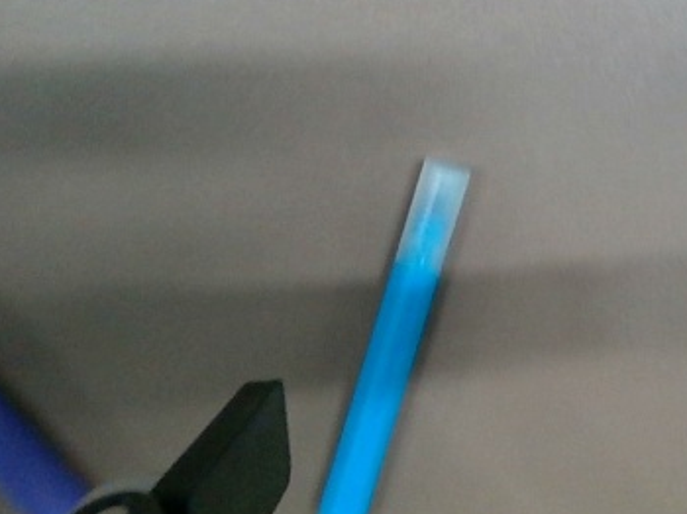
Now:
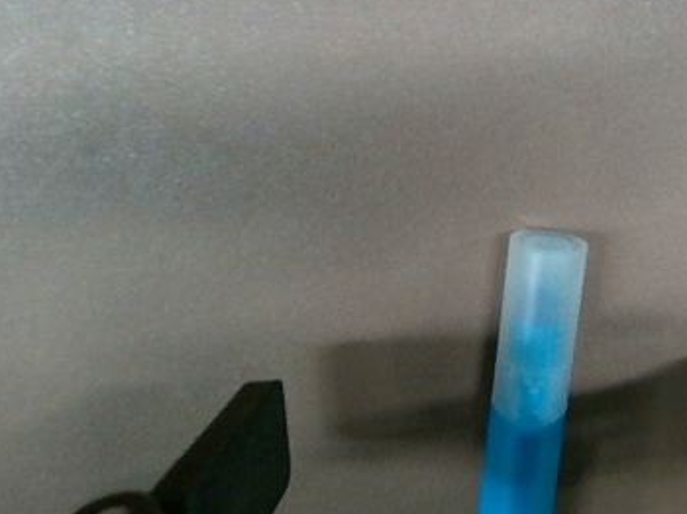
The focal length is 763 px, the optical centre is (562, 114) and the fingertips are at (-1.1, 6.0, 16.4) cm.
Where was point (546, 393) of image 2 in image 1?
[429, 263]
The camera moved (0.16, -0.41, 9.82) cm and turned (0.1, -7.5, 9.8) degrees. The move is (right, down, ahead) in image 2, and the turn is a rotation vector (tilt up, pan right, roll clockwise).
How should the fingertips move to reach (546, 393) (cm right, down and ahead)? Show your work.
Match in image 1: (429, 263)
Lens distortion: small
Without the rotation = (429, 263) rotated by (-0.1, 7.5, -9.8) degrees = (557, 274)
Shift in y = 274 - 393 = -119 px
Pixels from centre = 274 - 114 = 160 px
Depth = (focal length * move down - pixels from centre * move ahead) / shift = (763 * (-0.41) - 160 * 9.82) / (-119) = (-312.83 - 1571.2) / (-119) = -1884.03 / (-119) = 15.8 cm
Right of the camera = (x - centre x) * depth / focal length = (546 - 562) * 15.8 / 763 = -0.3 cm
Down from the camera = (y - centre y) * depth / focal length = (393 - 114) * 15.8 / 763 = 5.8 cm
From the fingertips = (right, down, depth) - fingertips = (-0.3, 5.8, 15.8) - (-1.1, 6.0, 16.4) = (0.8, -0.2, -0.6) cm
Would closing now pinch that exact spot? yes
